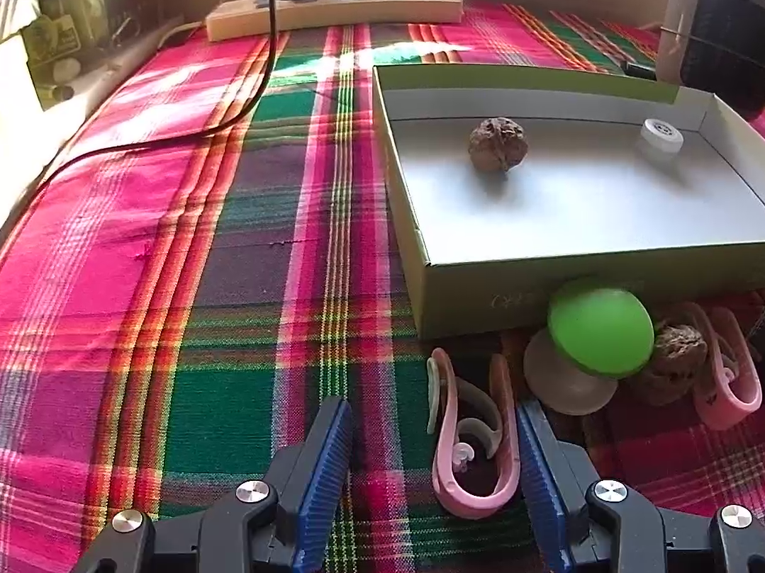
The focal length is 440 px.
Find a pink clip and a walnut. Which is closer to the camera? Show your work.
Pink clip: at (474, 445), depth: about 12.2 cm
Walnut: at (498, 144), depth: about 18.8 cm
Compare the depths: 12.2 < 18.8
Closer to the camera: pink clip
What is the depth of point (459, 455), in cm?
11.1
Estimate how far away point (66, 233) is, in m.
0.17
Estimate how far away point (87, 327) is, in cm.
13.6
